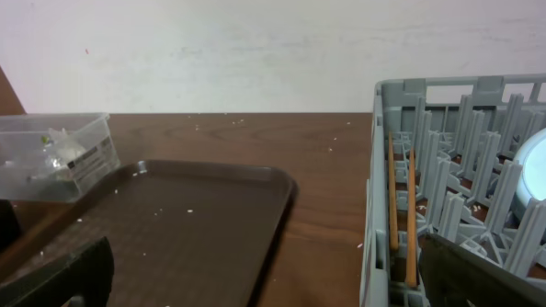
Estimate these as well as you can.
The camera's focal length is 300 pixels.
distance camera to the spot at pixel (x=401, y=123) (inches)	18.4
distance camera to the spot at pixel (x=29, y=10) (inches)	28.0
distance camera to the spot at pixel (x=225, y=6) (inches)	22.4
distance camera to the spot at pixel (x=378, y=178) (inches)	9.6
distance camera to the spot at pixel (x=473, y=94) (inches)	16.5
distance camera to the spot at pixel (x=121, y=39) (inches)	26.6
